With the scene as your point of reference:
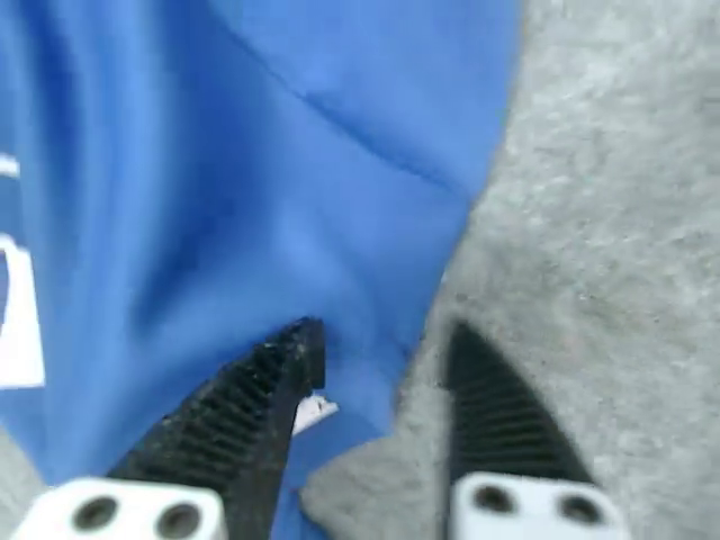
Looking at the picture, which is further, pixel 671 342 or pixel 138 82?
pixel 671 342

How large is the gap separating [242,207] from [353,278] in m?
0.033

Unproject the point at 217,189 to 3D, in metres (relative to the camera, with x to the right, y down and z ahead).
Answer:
(-0.033, -0.018, 0.125)

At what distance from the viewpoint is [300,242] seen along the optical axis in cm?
13.0

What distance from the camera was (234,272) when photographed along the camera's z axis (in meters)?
0.134

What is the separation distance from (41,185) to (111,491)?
8.2 cm

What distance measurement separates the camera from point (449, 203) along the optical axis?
0.127 m

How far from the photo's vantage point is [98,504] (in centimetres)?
7.4

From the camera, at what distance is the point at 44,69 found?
0.376 ft

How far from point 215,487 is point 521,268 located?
0.092 meters

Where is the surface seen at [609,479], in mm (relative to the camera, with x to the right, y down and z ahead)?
(80, 67, 159)

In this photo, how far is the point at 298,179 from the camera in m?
0.125

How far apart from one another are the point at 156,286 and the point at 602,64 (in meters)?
0.119

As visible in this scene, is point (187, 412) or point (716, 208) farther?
point (716, 208)

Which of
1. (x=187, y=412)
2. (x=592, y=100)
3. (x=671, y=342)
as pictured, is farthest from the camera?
(x=671, y=342)

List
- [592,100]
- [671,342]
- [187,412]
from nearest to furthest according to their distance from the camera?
[187,412] < [592,100] < [671,342]

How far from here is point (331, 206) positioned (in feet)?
0.414

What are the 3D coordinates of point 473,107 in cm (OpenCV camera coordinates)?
(2.8, -3.6, 11.9)

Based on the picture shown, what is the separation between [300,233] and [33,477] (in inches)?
5.11

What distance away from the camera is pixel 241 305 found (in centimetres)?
13.7

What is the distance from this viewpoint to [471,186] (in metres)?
0.126
